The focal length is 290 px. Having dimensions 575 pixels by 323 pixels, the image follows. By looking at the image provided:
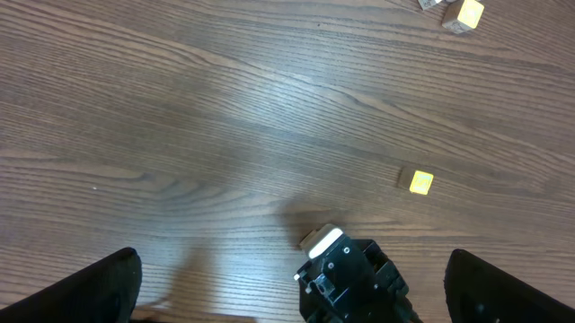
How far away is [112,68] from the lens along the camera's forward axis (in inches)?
13.02

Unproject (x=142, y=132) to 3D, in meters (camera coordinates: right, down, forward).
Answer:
(-0.176, -0.036, 0.349)

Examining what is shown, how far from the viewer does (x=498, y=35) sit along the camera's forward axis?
16.26 inches

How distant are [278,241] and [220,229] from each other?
0.083m

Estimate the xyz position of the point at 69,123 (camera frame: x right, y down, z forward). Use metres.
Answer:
(-0.253, -0.045, 0.333)

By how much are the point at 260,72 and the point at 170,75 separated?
0.353 feet

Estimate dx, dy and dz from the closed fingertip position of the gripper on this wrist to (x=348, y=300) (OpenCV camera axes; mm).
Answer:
(55, 92, 169)

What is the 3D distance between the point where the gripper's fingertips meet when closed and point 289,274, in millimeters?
352

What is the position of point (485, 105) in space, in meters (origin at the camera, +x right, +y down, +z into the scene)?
(0.292, -0.084, 0.430)

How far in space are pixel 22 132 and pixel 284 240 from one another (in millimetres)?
338

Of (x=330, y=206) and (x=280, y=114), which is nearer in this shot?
(x=280, y=114)

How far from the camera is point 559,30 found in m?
0.430

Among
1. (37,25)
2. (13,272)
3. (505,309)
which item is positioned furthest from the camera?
(13,272)

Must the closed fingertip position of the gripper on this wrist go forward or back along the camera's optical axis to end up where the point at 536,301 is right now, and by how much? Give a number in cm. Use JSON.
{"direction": "back", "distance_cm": 3.3}

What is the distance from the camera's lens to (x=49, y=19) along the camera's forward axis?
1.021 feet

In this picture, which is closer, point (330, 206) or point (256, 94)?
point (256, 94)

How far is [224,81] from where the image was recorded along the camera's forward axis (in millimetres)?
356

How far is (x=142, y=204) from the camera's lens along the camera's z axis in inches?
14.37

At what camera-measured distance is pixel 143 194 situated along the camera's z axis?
14.29 inches

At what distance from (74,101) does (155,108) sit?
8.8 cm

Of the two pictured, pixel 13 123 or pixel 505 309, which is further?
pixel 13 123

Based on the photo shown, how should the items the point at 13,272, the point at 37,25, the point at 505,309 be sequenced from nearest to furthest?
the point at 505,309 → the point at 37,25 → the point at 13,272

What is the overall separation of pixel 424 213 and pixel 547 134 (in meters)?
0.239

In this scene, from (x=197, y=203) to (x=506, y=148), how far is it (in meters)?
0.469

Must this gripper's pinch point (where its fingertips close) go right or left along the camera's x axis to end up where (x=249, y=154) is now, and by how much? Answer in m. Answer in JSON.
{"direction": "left", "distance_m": 0.050}

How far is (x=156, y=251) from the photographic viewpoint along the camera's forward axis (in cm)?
37.9

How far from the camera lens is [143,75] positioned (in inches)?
13.31
